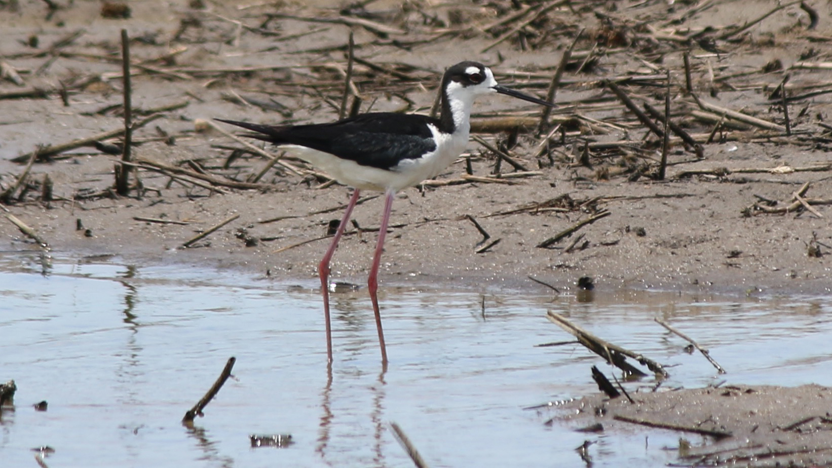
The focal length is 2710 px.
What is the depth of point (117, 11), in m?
22.73
